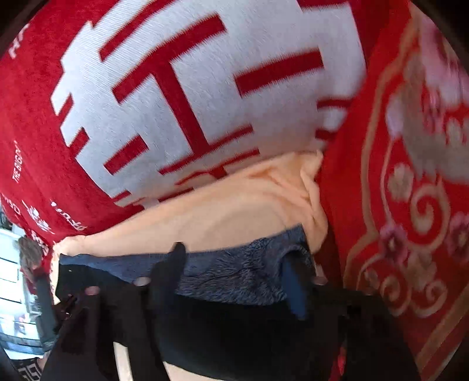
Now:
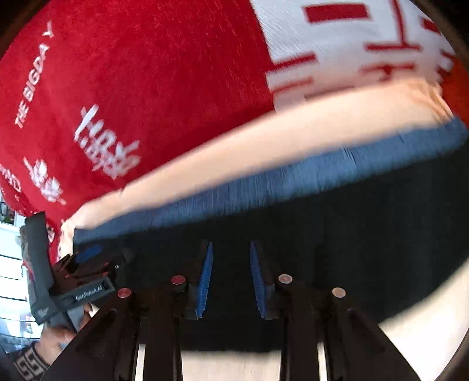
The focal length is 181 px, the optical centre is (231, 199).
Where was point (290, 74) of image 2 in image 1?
[123, 202]
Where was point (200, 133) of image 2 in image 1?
[105, 222]
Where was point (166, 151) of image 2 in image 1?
[95, 226]
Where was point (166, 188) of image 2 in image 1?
[98, 246]
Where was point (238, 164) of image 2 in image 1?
[116, 244]
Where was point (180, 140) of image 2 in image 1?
[98, 223]
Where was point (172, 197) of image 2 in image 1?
[99, 251]
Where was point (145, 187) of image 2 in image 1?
[92, 241]
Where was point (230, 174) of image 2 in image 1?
[113, 248]
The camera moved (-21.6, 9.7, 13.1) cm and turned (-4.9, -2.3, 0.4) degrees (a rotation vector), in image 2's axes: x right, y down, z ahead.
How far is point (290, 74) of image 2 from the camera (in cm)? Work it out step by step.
Same point in image 1: (123, 202)
Lens distortion: too large to triangulate
Depth by eye ≈ 12.9 cm
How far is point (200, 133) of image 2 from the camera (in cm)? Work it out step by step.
Same point in image 1: (105, 222)
Lens distortion: too large to triangulate
Depth by eye ≈ 19.1 cm
